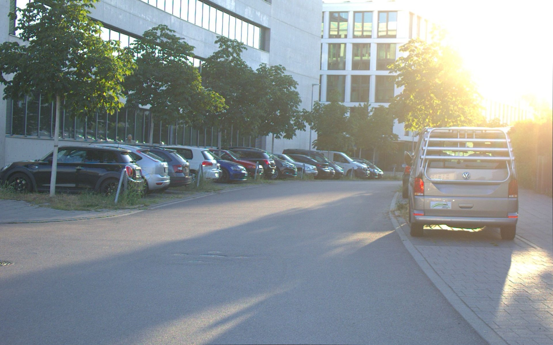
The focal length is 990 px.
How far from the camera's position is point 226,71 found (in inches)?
1710

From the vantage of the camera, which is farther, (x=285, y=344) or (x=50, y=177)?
(x=50, y=177)

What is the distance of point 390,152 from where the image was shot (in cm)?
7823

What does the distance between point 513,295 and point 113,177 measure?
54.1 ft

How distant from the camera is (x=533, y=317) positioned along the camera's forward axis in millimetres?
9422

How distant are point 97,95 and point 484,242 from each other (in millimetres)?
10972

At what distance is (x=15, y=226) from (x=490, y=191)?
8.70 meters

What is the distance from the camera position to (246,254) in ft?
47.8

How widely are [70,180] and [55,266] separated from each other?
13260 mm

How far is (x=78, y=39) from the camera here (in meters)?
23.5

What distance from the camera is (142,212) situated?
23.1 metres

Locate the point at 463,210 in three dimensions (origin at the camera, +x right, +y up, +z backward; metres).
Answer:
(3.21, -0.71, -16.75)

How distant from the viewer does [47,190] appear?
2566 centimetres

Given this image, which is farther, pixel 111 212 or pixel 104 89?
pixel 104 89

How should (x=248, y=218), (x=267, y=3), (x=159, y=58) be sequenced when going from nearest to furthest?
(x=248, y=218) → (x=159, y=58) → (x=267, y=3)

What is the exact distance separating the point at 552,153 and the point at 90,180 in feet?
62.9

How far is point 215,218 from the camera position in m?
21.8

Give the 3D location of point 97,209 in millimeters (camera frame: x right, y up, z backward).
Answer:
(-4062, -920, -22614)

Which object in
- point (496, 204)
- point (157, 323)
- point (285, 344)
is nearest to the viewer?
point (285, 344)

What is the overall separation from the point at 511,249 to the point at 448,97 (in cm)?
659

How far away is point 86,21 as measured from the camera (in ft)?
79.3

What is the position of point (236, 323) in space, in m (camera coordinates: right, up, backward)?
(-0.35, -1.38, -8.86)

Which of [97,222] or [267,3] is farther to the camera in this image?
[267,3]
